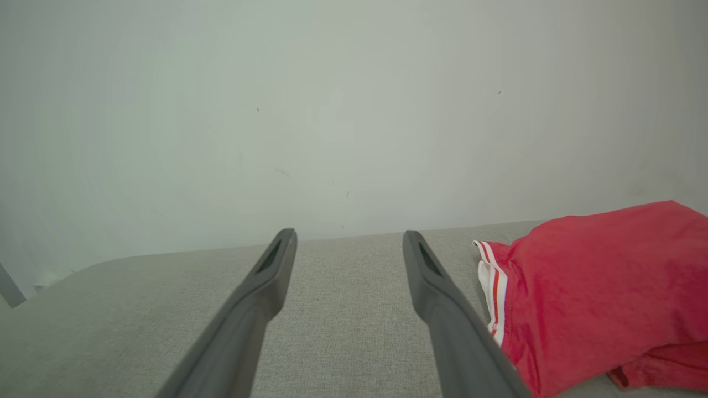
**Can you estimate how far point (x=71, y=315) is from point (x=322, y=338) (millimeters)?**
Somewhere around 408 millimeters.

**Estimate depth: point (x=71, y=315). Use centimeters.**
I'd estimate 38.4 centimeters.

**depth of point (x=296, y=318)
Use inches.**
Approximately 11.6 inches.

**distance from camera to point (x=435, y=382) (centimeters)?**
Around 20.9 centimeters.

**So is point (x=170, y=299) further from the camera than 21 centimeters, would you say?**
yes

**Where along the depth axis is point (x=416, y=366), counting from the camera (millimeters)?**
Approximately 224 millimeters.

